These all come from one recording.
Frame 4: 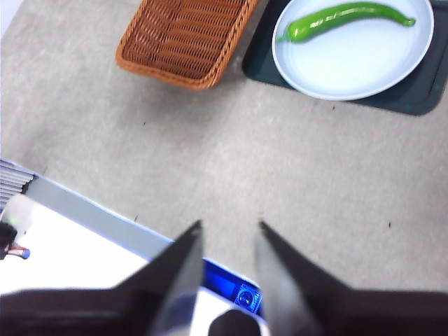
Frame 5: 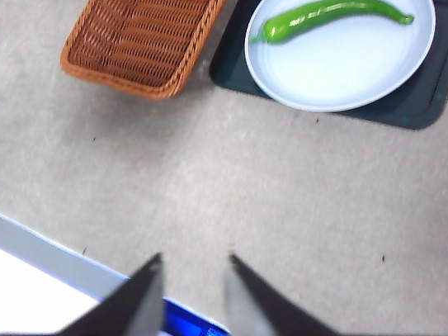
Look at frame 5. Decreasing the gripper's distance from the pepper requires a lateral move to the right.
